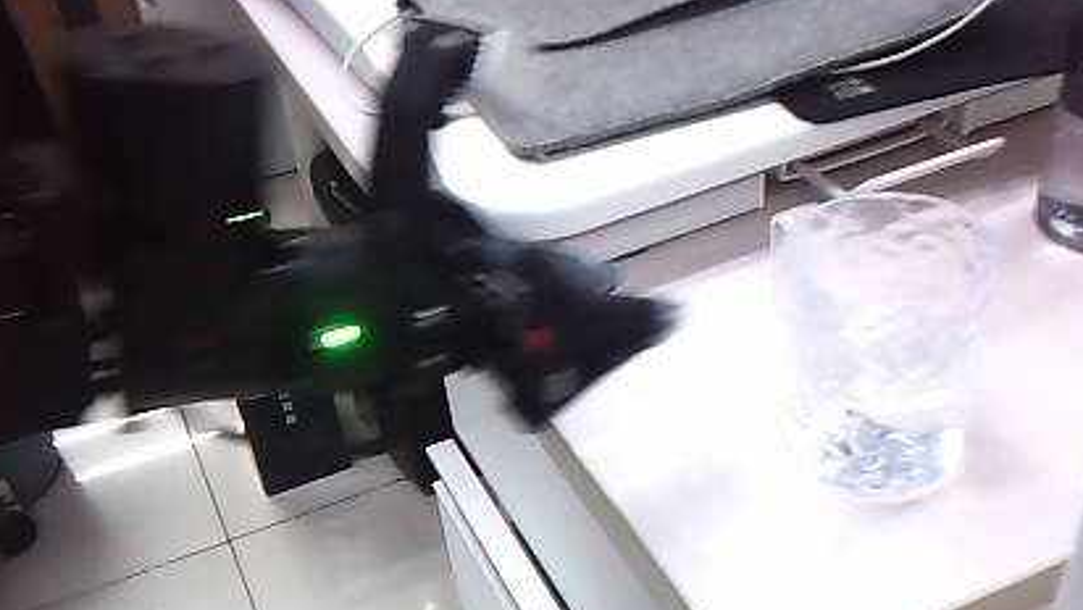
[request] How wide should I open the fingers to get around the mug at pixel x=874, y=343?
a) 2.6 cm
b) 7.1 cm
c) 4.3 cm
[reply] b
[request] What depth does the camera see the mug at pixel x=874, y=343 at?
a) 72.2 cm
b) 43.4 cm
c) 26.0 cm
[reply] b
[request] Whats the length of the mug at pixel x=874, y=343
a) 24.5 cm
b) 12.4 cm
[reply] b
